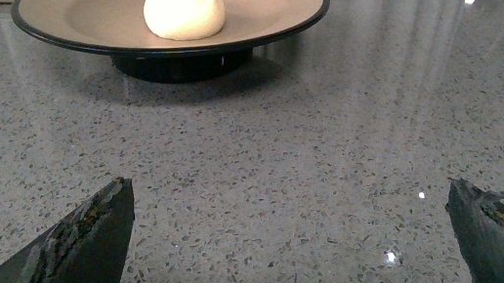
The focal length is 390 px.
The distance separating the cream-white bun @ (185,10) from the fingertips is 185mm.
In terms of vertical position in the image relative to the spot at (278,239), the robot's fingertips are further up.
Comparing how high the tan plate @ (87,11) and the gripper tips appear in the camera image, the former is higher.
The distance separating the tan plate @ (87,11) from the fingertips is 254mm.
